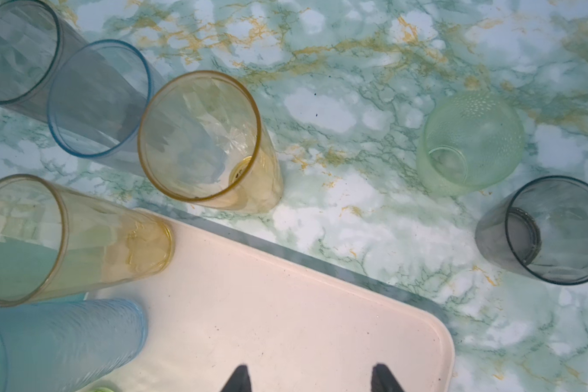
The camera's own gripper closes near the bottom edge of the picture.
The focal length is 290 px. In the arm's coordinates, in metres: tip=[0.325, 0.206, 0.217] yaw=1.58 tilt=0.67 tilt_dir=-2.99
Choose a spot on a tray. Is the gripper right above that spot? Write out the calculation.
Tray: at (236, 305)
Where the gripper would land: (326, 312)
Offset right in the image ≈ -0.096 m
Offset up in the image ≈ 0.004 m
Image right, in the arm's axes = (cos(yaw), sin(yaw)) = (cos(1.58), sin(1.58)) = (-0.009, 1.000)
Image up, in the arm's axes = (-sin(yaw), cos(yaw)) = (-1.000, -0.009)
Move = offset right · image right + offset up · image up = -0.096 · (-0.009, 1.000) + 0.004 · (-1.000, -0.009) = (-0.003, -0.096) m
New position = tip + move = (0.325, 0.206) + (-0.003, -0.096) = (0.322, 0.110) m
Distance to move = √((-0.003)² + (-0.096)²) = 0.096 m
Lined up (within 0.02 m)? 0.096 ≥ 0.02, so no
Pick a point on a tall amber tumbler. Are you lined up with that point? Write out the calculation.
Tall amber tumbler: at (75, 242)
Where the gripper would land: (326, 312)
Offset right in the image ≈ -0.165 m
Offset up in the image ≈ 0.053 m
Image right, in the arm's axes = (cos(yaw), sin(yaw)) = (cos(1.58), sin(1.58)) = (-0.009, 1.000)
Image up, in the arm's axes = (-sin(yaw), cos(yaw)) = (-1.000, -0.009)
Move = offset right · image right + offset up · image up = -0.165 · (-0.009, 1.000) + 0.053 · (-1.000, -0.009) = (-0.052, -0.165) m
New position = tip + move = (0.325, 0.206) + (-0.052, -0.165) = (0.273, 0.041) m
Distance to move = √((-0.052)² + (-0.165)²) = 0.173 m
Lined up (within 0.02 m)? 0.173 ≥ 0.02, so no
